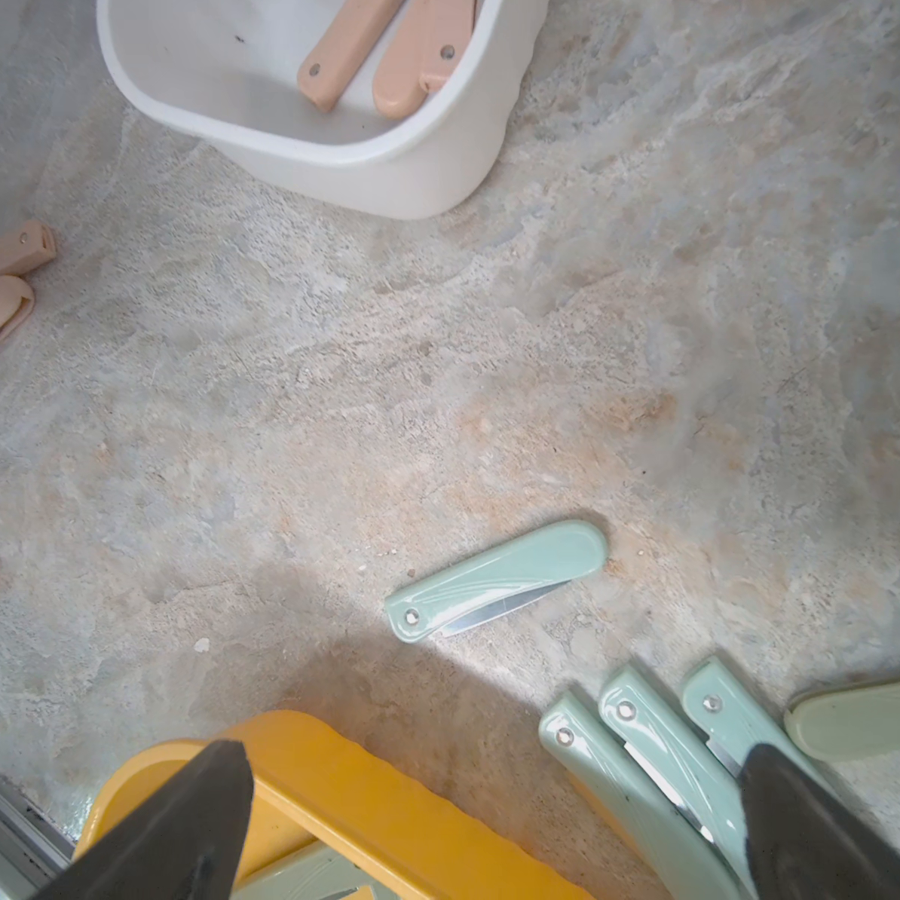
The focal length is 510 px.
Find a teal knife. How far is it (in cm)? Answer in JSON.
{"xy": [492, 584], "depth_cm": 21.5}
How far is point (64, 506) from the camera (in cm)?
28.9
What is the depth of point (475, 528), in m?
0.228
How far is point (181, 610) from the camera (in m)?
0.265
